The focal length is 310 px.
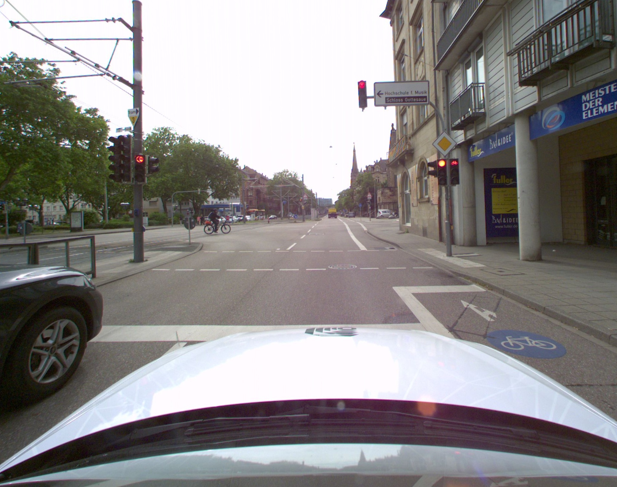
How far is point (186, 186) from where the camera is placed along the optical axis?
6827 centimetres

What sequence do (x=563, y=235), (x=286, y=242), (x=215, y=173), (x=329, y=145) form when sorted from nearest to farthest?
(x=563, y=235), (x=286, y=242), (x=329, y=145), (x=215, y=173)

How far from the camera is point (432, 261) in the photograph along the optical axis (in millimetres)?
8962

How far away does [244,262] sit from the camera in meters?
9.57

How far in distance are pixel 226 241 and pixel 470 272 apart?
1285 cm

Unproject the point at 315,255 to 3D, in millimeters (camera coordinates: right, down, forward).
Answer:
(250, 373, 11012)

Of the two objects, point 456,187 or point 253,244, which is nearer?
point 456,187

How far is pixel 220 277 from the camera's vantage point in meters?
7.53

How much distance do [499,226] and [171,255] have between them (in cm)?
1228

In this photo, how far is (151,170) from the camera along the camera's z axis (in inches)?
381

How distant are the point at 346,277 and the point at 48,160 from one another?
1346 inches

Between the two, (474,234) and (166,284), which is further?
(474,234)

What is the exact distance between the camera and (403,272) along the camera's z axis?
7.53 metres

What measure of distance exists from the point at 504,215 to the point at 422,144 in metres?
5.41

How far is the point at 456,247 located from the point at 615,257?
4552 mm

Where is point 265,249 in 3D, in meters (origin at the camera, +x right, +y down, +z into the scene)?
(-1.76, 0.21, 13.03)

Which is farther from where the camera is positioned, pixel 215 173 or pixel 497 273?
pixel 215 173

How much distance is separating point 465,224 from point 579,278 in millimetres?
6218

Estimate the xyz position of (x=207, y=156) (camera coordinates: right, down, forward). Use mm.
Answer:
(-21561, -18549, 67275)

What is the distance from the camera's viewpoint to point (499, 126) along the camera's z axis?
931 centimetres

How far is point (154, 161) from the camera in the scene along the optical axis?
956 cm

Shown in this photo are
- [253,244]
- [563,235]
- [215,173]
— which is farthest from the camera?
[215,173]

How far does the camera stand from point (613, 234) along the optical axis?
9.89 meters
